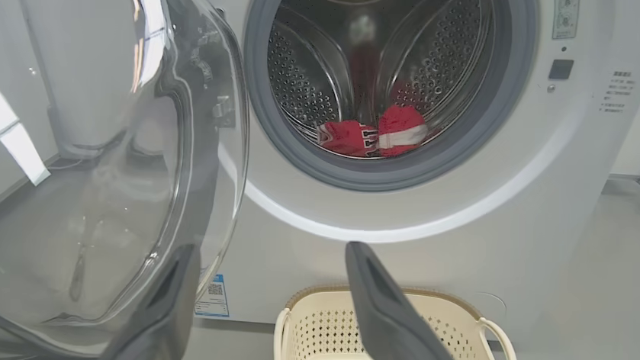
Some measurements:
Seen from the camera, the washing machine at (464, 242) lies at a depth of 21 inches.
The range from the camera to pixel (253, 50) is 17 inches.
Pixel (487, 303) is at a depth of 23 inches.
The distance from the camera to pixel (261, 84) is 17 inches.
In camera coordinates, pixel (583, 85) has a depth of 17 inches.
